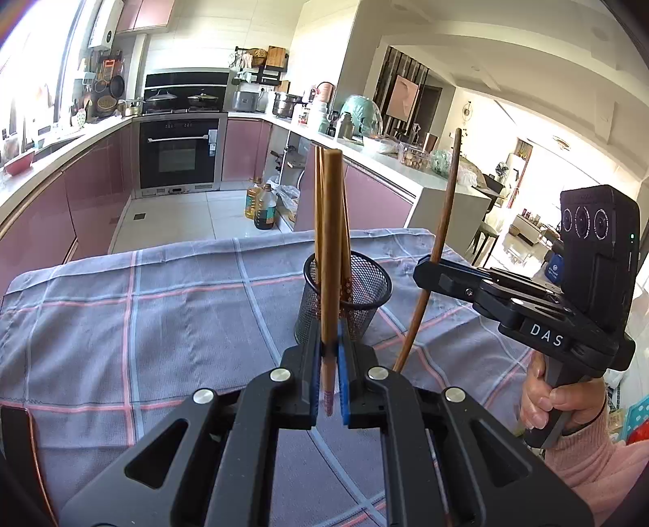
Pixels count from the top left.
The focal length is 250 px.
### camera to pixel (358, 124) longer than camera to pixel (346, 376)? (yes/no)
yes

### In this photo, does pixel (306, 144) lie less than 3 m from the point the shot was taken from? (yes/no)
yes

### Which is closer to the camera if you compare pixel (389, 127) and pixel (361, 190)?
pixel (361, 190)

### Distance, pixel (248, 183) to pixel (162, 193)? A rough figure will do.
0.9 m

